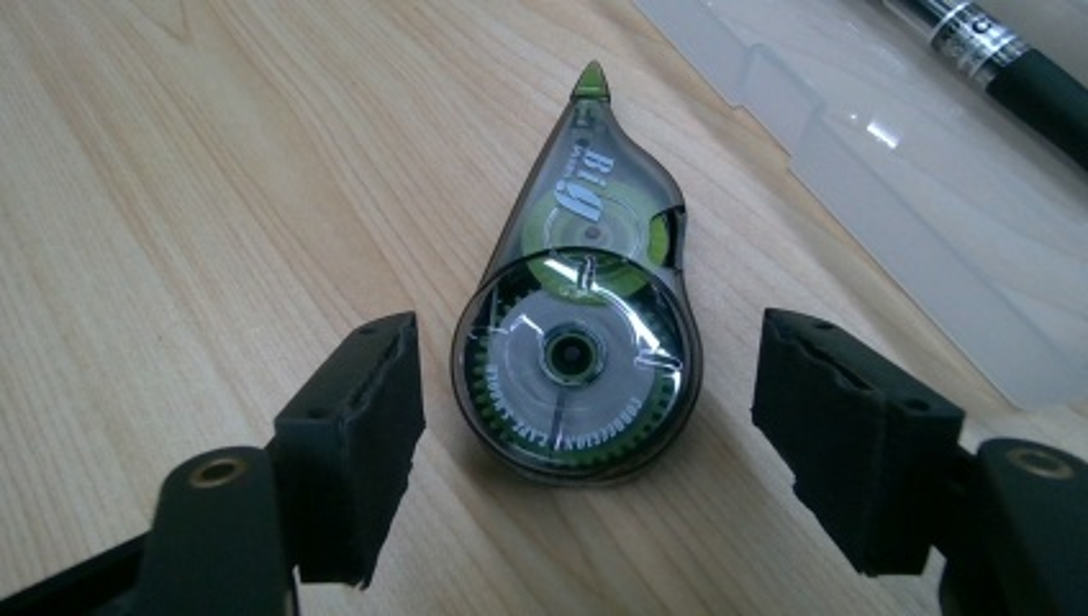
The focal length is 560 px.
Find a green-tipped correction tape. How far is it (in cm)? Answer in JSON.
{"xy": [576, 365], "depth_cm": 10.8}
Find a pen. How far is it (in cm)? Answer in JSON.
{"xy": [1009, 70], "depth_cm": 13.3}
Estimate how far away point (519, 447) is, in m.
0.105
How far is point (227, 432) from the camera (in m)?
0.123
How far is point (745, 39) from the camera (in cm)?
15.5
